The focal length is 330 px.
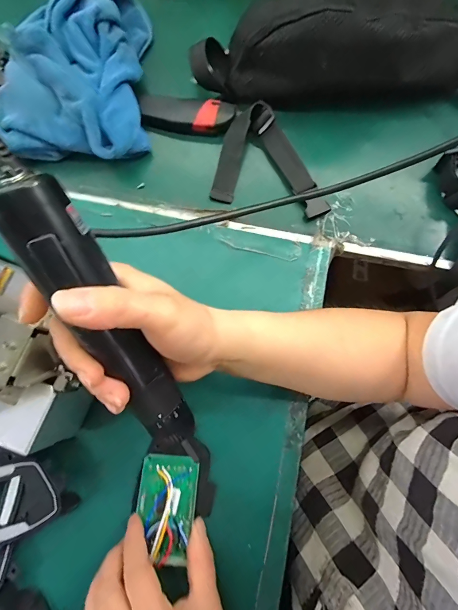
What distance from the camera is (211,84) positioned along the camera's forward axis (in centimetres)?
37.6

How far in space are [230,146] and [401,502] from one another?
384 millimetres

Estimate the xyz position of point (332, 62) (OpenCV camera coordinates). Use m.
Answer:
(0.114, -0.264, 0.342)

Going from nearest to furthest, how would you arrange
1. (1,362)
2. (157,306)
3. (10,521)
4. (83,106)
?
(157,306) < (1,362) < (10,521) < (83,106)

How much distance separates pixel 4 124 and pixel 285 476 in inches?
17.91

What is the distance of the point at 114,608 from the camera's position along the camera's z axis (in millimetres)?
248

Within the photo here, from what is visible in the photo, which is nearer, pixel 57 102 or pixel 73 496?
pixel 73 496

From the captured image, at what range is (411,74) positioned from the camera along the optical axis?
1.102ft

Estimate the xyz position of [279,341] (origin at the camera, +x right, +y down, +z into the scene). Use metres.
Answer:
(0.039, 0.028, 0.254)

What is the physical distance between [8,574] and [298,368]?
30.0cm

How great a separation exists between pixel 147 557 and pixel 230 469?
0.314 ft

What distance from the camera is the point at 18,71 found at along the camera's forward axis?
351 millimetres

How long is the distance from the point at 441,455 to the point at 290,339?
13.8 cm

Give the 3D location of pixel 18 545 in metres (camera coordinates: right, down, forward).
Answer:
(-0.175, 0.201, 0.299)

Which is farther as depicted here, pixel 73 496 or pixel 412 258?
pixel 412 258

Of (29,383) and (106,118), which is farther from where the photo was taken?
(106,118)

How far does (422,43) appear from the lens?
31.0 centimetres

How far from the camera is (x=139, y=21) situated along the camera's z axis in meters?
0.419

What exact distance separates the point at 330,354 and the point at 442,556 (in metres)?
0.148

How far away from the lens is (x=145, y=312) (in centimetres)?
18.2

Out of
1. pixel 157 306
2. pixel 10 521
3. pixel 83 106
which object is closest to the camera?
pixel 157 306

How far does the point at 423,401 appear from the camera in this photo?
0.298m

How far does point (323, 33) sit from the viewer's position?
0.321m
